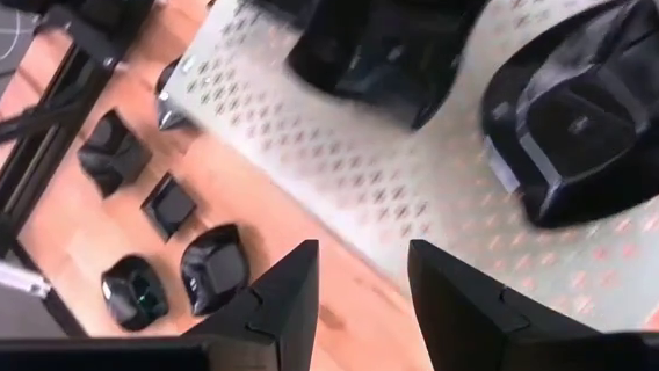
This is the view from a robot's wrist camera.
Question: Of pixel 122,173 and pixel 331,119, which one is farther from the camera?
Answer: I'd go with pixel 122,173.

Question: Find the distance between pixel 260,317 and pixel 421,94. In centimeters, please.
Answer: Close to 15 cm.

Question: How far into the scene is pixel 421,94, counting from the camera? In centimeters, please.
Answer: 18 cm or so.

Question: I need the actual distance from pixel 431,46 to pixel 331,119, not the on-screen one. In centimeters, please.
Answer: Close to 7 cm.

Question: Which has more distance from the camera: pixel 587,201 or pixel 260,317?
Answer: Pixel 587,201 is the farther one.

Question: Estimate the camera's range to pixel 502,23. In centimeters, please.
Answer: It's roughly 20 cm from the lens.

